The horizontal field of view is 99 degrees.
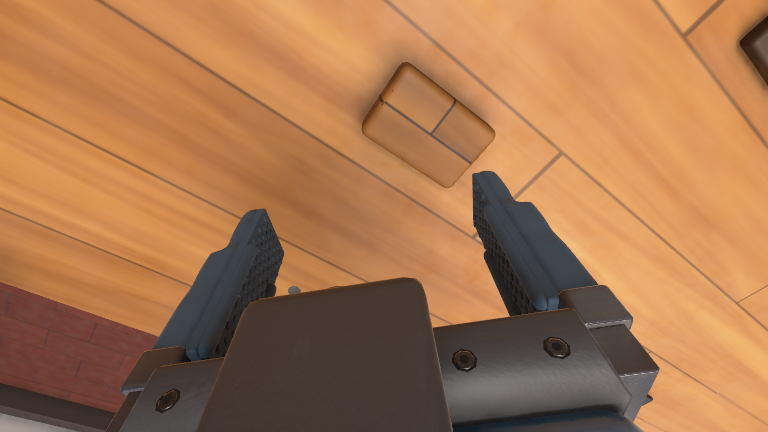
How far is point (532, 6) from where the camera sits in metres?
0.23

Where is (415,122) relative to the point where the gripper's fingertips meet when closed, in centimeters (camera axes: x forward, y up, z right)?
(8.6, 6.9, 2.9)

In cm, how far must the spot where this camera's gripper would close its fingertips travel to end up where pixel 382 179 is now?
14.1

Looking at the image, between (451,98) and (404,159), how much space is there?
0.06 metres

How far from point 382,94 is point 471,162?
0.09 m

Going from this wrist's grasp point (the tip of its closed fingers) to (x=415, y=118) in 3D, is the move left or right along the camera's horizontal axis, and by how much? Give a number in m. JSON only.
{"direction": "right", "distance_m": 0.029}

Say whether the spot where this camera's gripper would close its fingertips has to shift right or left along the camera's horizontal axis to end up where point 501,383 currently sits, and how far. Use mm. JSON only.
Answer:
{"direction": "right", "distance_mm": 27}

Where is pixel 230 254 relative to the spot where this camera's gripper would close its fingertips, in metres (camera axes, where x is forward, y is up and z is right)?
(-0.034, -0.015, -0.052)

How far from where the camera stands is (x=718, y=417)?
0.55 m

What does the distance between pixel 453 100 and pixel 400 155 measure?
5.5cm

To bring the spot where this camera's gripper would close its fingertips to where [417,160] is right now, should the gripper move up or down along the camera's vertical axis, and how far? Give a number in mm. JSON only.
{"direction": "up", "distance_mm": 43}

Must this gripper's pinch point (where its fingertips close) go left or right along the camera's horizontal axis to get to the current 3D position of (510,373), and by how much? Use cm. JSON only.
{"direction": "right", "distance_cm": 2.9}

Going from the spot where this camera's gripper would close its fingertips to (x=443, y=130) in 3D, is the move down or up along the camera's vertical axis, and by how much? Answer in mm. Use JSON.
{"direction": "up", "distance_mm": 64}

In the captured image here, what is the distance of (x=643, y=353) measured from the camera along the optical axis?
0.07 meters

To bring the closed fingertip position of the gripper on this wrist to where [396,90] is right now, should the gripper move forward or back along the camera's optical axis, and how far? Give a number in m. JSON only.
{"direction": "forward", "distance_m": 0.073}

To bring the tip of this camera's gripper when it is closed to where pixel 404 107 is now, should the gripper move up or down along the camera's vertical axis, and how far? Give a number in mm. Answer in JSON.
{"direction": "up", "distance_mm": 78}

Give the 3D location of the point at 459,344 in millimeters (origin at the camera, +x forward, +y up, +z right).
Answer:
(68, -26, 15)

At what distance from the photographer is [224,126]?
26.6cm

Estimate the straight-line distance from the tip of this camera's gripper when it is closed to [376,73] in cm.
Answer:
14.0

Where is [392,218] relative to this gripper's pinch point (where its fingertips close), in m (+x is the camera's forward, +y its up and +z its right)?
(0.160, -0.003, 0.014)
